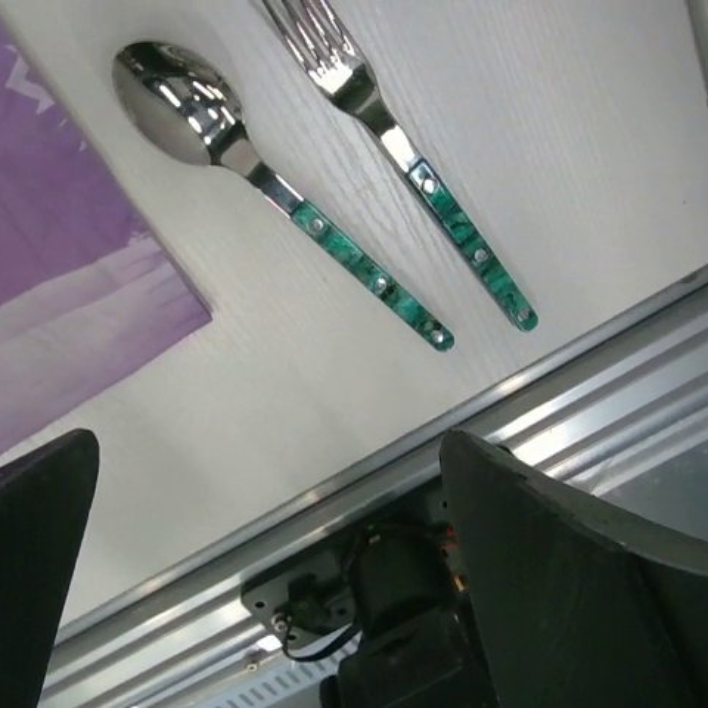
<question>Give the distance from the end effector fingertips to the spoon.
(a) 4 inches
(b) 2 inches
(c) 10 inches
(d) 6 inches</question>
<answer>(d) 6 inches</answer>
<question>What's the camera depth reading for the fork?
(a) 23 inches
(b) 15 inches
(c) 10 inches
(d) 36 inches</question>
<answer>(c) 10 inches</answer>
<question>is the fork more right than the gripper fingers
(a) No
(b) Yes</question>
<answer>(b) Yes</answer>
